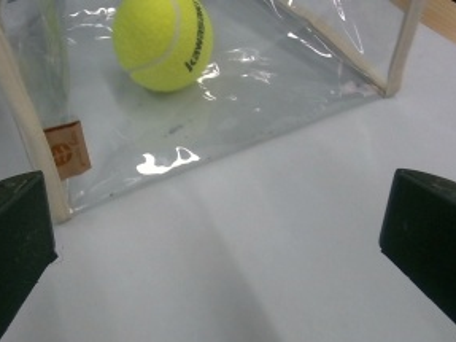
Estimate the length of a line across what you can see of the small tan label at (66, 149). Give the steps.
Real size ~ 1.6 cm
Edge pixels: (53, 154), (85, 144)
Size in the image = sqrt((85 - 53)**2 + (154 - 144)**2) = 34 px
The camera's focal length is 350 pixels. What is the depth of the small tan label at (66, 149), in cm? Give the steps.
Depth = focal length * real size / size in the image = 350 * 1.6 / 34 = 16.5 cm
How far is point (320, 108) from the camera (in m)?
0.245
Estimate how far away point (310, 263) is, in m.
0.178
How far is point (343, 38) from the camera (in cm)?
29.5
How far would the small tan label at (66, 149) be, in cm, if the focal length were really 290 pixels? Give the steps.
Depth = focal length * real size / size in the image = 290 * 1.6 / 34 = 13.6 cm
